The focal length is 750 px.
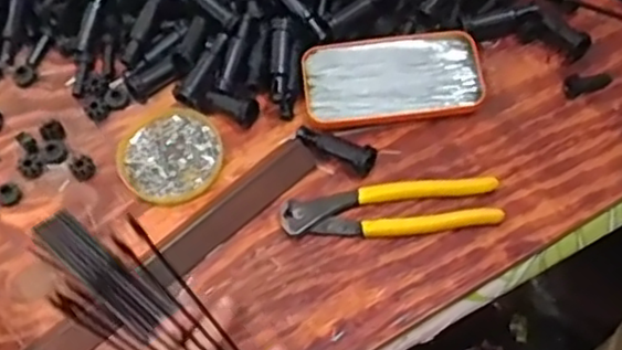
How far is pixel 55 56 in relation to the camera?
67.8 cm

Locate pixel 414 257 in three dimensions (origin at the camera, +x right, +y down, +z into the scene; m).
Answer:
(0.079, 0.063, 0.560)

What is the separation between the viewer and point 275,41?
61.8 centimetres

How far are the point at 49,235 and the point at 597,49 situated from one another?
0.477 metres

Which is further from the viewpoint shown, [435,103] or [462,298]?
[435,103]

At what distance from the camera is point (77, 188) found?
0.601 metres

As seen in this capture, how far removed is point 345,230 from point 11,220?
0.264m

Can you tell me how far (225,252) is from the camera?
22.61 inches

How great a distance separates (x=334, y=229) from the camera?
1.867ft

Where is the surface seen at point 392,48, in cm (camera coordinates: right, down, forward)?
(6.9, -10.6, 63.7)

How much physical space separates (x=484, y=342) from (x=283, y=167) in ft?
2.651

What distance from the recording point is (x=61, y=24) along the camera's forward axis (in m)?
0.668

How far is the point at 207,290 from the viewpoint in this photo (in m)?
0.554

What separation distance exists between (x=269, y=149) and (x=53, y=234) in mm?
180

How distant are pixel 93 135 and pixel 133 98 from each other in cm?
4.6

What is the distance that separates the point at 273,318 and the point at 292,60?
220 mm

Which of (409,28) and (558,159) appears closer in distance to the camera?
(558,159)

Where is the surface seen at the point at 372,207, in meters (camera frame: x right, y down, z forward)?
(0.049, 0.025, 0.584)

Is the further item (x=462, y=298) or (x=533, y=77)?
(x=533, y=77)

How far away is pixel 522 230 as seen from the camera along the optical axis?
1.854ft

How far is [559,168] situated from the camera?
1.938 ft
